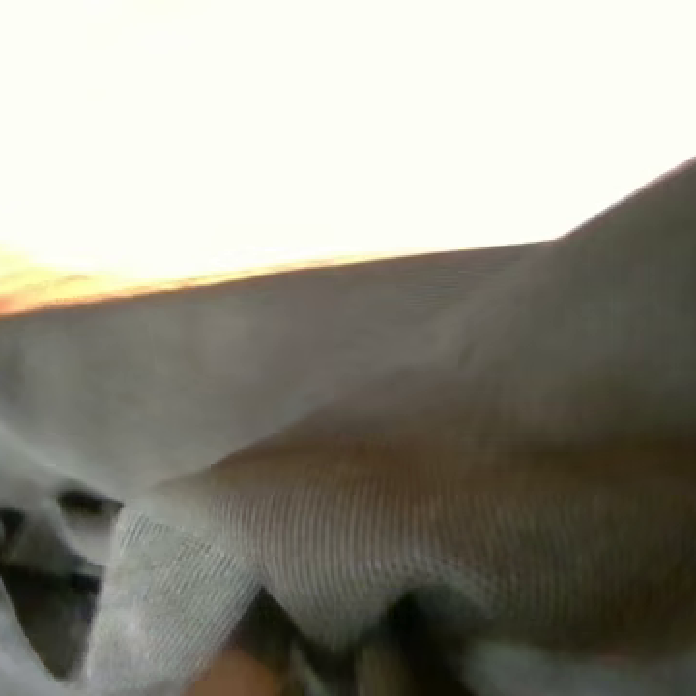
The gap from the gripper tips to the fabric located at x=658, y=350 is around 2.6 in.
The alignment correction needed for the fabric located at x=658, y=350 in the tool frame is 2.1 in to the right and 1.1 in up.
